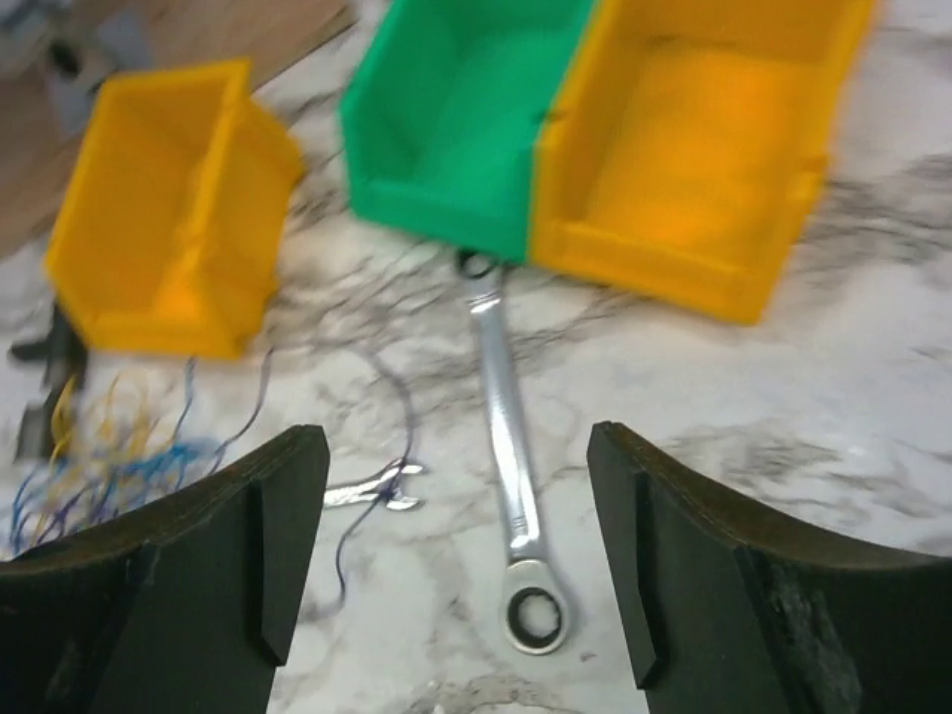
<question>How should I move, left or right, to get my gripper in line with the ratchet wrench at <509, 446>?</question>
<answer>right</answer>
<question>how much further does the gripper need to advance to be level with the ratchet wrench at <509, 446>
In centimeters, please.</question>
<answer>8.8 cm</answer>
